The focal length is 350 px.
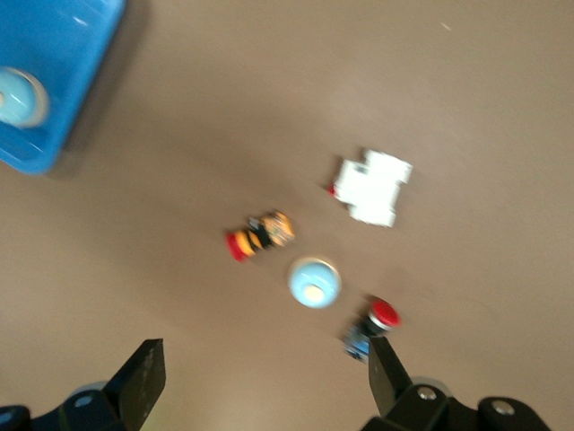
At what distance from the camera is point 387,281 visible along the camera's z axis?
447 millimetres

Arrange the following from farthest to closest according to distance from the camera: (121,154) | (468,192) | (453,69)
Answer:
(121,154) → (468,192) → (453,69)

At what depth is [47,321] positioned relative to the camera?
1.706ft

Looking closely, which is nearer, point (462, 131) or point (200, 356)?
point (462, 131)

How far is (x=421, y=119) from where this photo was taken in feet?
1.271

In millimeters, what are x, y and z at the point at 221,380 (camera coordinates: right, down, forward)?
(-101, 245, 519)

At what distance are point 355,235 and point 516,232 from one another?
190mm

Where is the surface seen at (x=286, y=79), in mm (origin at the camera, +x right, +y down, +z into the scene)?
(-3, -154, 389)

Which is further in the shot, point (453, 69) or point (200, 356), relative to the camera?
point (200, 356)

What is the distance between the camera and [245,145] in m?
0.415

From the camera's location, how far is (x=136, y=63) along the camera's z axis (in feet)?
1.312

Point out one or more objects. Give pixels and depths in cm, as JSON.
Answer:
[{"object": "red push button", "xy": [372, 328], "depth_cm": 43.1}]

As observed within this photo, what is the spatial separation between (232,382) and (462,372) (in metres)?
0.328

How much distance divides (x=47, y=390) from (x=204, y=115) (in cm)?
52.0

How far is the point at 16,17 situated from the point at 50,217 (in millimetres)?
241

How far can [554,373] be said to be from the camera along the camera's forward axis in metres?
0.461

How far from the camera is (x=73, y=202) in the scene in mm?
459

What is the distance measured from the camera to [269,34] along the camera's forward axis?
0.378 meters
